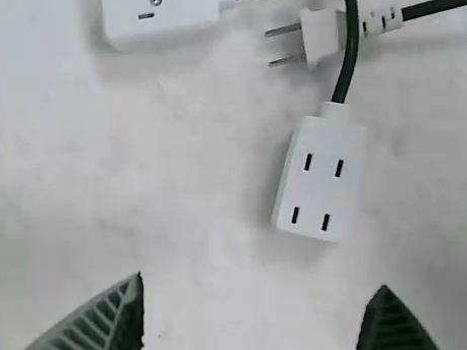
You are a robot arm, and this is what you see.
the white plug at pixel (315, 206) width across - 30 mm
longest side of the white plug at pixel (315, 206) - 56 mm
